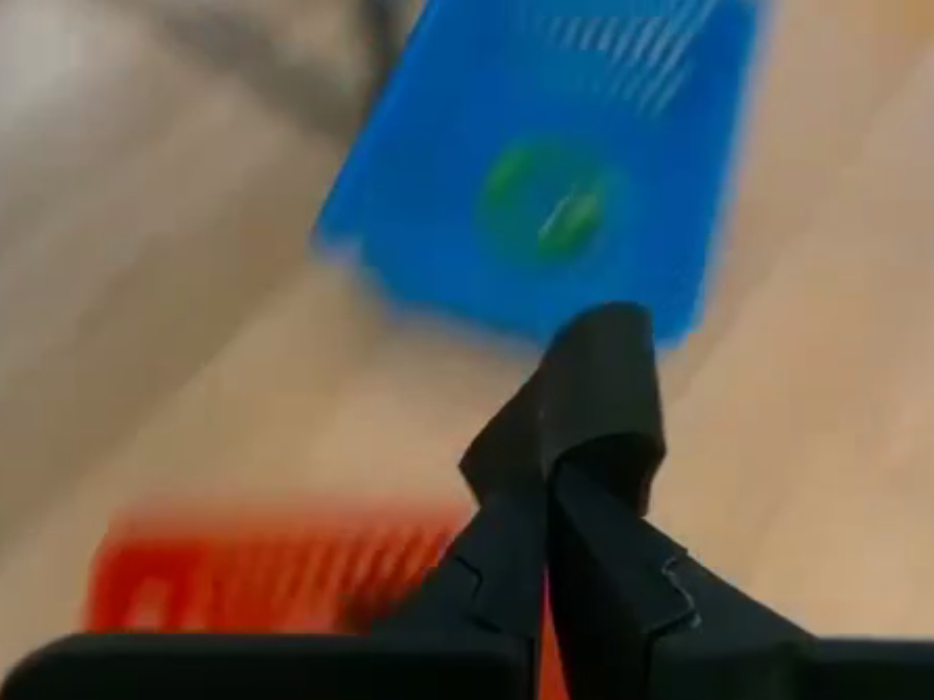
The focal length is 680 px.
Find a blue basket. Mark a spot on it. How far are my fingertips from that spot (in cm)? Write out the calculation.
Where the fingertips would meet: at (539, 499), depth ≈ 11.0 cm
Blue basket: at (524, 201), depth ≈ 26.8 cm
Ahead = object depth - fingertip depth = 26.8 - 11.0 = 15.8 cm
Right of the fingertips ≈ 0.9 cm
Down from the fingertips ≈ -9.1 cm
Distance = sqrt(ahead^2 + right^2 + down^2) = sqrt(15.8^2 + 0.9^2 + (-9.1)^2) = 18.3 cm
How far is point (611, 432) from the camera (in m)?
0.100
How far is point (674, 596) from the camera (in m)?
0.065
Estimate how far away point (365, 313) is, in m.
0.253
